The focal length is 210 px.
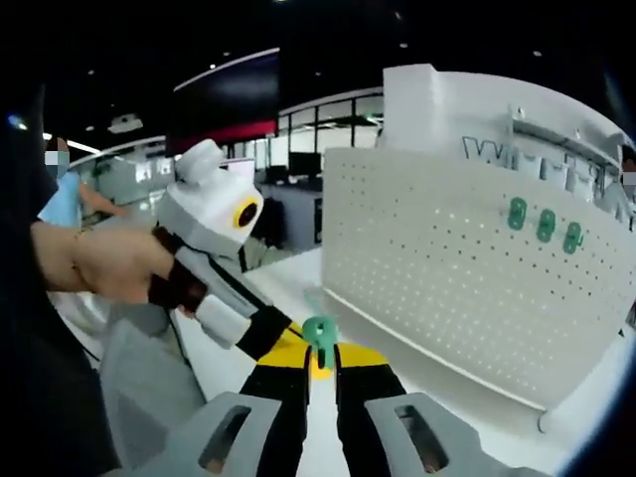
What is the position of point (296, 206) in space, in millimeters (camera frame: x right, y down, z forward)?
(-298, -473, 2458)

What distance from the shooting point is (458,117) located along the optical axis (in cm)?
183.7

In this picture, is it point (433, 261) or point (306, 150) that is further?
point (306, 150)

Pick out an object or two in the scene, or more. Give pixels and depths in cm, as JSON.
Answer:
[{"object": "white perforated board", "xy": [467, 268], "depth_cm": 27.1}]

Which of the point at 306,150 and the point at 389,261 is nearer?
the point at 389,261

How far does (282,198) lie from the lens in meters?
2.598

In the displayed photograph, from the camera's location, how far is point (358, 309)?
0.490 m

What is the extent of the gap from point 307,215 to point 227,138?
1.751 m

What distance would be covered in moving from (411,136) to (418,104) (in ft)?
1.484

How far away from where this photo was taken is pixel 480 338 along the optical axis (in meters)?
0.263

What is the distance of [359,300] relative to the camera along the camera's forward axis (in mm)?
479

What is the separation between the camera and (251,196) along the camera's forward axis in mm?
148

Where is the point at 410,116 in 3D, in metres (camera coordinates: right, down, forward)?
(1.113, -1.619, 2.105)

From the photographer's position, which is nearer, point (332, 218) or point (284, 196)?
point (332, 218)

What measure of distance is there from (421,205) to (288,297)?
0.394m

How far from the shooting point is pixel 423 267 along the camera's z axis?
33.4cm

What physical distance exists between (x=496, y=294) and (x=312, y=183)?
9.211 feet

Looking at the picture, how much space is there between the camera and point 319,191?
2344 mm
